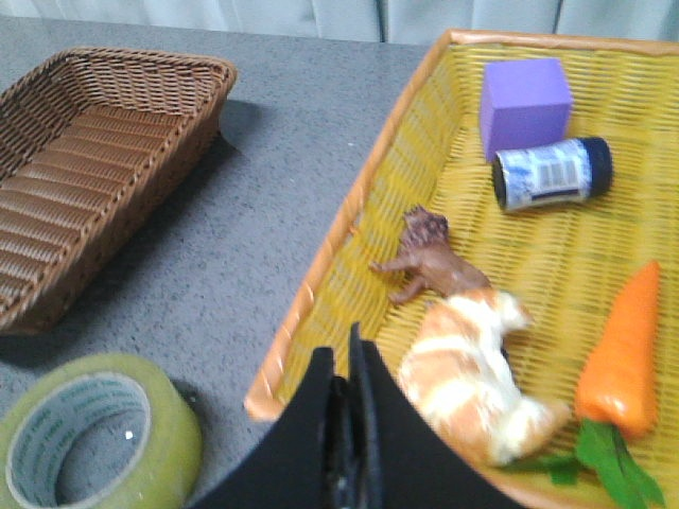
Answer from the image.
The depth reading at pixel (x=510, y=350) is 340 millimetres.
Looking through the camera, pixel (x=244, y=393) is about 355 millimetres away.
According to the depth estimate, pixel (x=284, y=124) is 553 millimetres from the camera.
